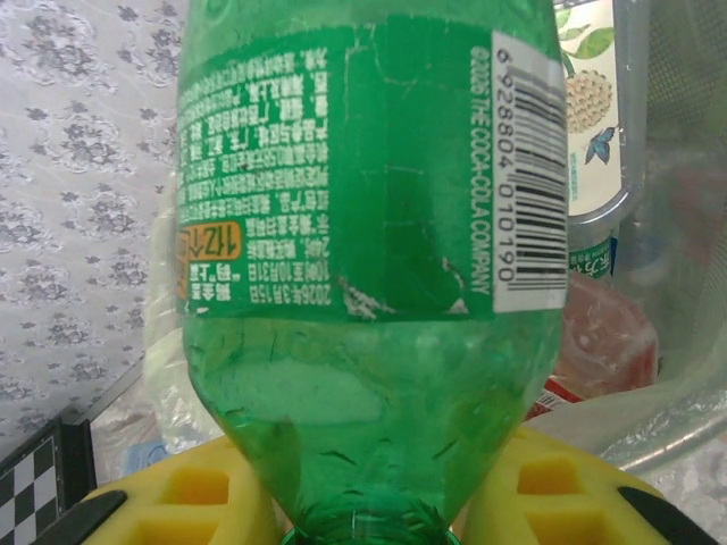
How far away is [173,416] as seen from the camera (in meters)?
0.185

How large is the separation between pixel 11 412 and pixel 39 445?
0.058 m

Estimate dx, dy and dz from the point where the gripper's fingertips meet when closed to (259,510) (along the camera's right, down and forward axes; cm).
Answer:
(-1.6, -0.2, -3.1)

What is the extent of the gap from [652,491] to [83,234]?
53.8cm

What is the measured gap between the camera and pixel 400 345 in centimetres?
5.5

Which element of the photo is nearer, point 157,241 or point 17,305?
point 157,241

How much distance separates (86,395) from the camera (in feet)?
2.113

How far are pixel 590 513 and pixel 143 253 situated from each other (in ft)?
1.818

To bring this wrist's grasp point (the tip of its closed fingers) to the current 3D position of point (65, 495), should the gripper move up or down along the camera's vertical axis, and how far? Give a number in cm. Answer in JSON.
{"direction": "down", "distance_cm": 23.8}

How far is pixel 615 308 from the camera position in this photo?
0.596 ft

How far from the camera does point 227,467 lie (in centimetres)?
7.1

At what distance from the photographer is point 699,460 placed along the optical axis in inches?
12.30

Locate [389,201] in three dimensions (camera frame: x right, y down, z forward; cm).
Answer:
(0.3, -0.8, 5.3)

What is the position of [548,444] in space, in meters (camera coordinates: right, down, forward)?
(0.032, 0.030, 0.076)

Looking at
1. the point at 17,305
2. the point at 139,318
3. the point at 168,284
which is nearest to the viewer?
the point at 168,284

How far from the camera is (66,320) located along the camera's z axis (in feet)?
1.754

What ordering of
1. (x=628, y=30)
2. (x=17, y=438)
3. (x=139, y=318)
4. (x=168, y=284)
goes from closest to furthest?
(x=628, y=30)
(x=168, y=284)
(x=139, y=318)
(x=17, y=438)

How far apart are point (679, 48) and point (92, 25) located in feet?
1.322

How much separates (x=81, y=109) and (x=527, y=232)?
1.477ft

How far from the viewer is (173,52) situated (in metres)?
0.394

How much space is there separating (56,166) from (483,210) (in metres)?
0.475

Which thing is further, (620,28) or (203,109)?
(620,28)

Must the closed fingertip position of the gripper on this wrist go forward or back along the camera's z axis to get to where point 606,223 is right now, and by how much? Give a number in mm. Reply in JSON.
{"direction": "forward", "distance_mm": 94}

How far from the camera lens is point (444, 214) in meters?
0.054

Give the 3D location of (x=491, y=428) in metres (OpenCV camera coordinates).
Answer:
(0.017, 0.021, 0.060)

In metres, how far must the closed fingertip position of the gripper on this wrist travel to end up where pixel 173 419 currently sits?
0.126
